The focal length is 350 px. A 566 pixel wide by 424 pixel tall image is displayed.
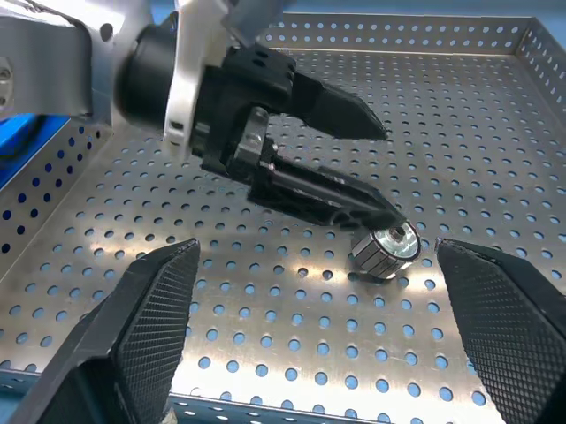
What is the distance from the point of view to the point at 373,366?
185 millimetres

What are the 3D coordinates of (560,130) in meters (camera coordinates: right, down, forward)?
(0.260, -0.073, 0.316)

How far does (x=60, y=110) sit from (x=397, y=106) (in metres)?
0.305

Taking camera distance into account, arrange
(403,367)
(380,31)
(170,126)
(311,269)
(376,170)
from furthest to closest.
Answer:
(380,31), (376,170), (311,269), (403,367), (170,126)

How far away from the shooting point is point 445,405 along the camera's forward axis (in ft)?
0.565

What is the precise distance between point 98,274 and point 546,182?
0.343 meters

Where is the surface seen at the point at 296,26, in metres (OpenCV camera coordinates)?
(0.025, -0.226, 0.429)

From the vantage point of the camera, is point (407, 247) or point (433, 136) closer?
point (407, 247)

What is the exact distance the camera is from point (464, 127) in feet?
1.070

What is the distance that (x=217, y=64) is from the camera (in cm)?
14.6

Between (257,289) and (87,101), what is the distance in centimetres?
13.7

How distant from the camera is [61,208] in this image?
268 mm

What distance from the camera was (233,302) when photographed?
212 mm

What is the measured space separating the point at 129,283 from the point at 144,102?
0.107 m

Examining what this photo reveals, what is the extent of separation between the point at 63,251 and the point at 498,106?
410 mm

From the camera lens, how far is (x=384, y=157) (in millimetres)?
299

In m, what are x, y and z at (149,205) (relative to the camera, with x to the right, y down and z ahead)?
(-0.098, -0.004, 0.269)

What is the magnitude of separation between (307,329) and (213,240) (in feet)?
0.294

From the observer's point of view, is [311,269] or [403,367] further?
[311,269]

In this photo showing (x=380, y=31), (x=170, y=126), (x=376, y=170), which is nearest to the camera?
(x=170, y=126)

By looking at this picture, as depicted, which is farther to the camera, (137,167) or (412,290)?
(137,167)

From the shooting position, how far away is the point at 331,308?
207mm

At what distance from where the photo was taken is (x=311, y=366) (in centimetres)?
18.5
